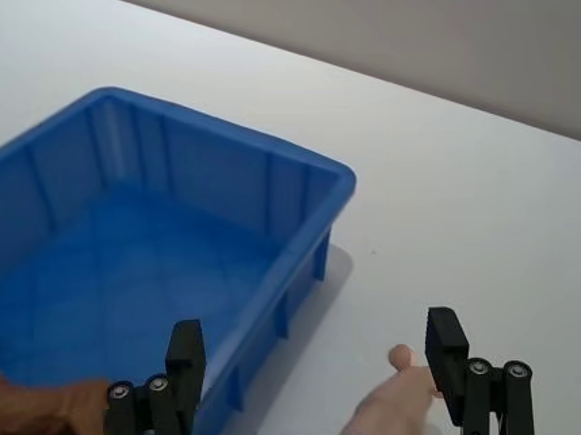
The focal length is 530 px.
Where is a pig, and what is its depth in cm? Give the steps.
Position in the image: (390, 408)
Opposite edges: (371, 390), (427, 424)
Span in pixels = sqrt((427 - 371)^2 + (424 - 390)^2) = 66 px
Real span ≈ 2.6 cm
Distance = focal length * real span / span in pixels = 530 * 2.6 / 66 = 20.9 cm
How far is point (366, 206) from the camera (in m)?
0.37
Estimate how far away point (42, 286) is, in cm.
29.2
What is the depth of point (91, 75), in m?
0.48
